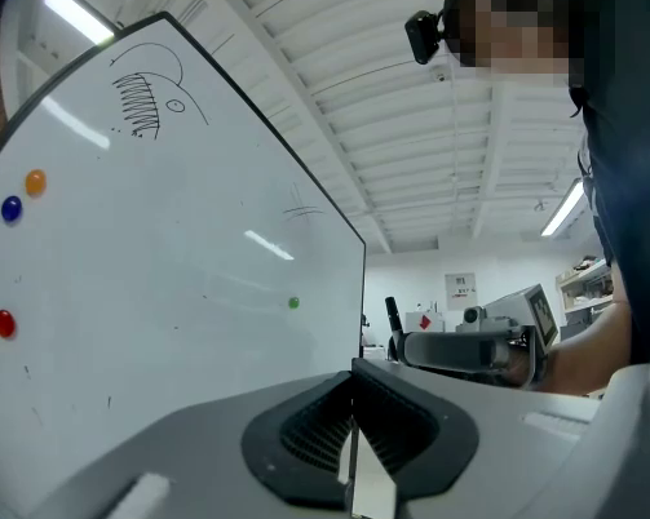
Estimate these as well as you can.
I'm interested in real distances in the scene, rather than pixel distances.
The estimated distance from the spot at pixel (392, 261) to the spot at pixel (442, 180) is 174 centimeters.
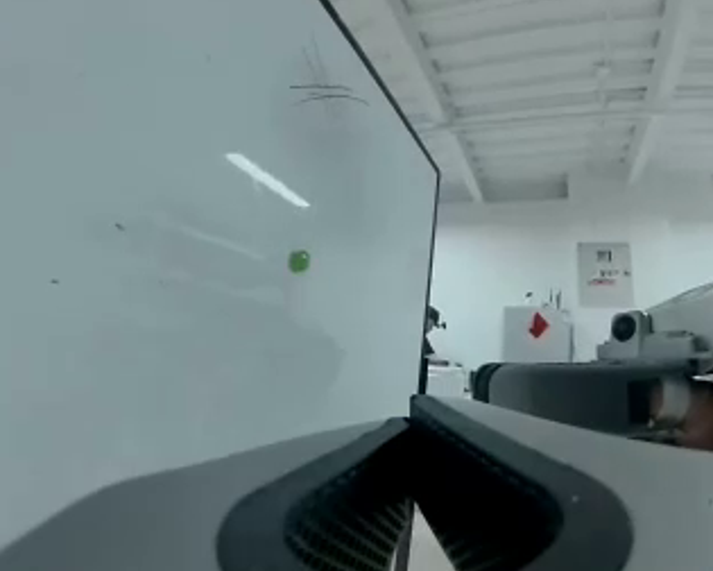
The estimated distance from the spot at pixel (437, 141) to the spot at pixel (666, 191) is 236 centimeters.
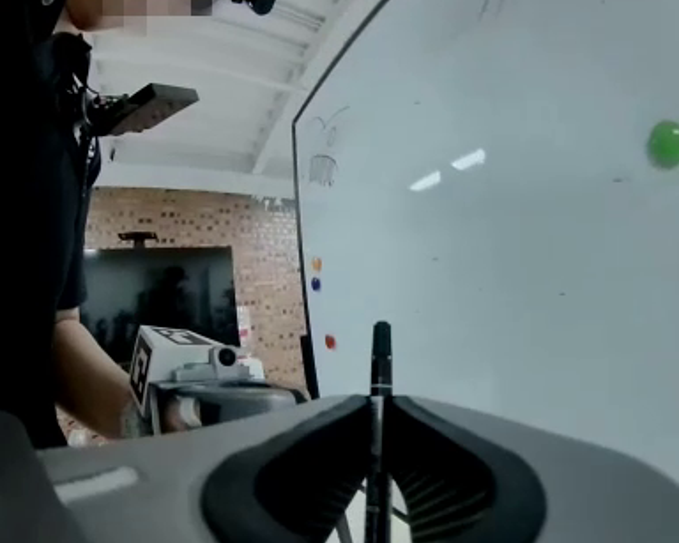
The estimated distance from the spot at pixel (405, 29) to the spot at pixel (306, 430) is 49 centimeters.
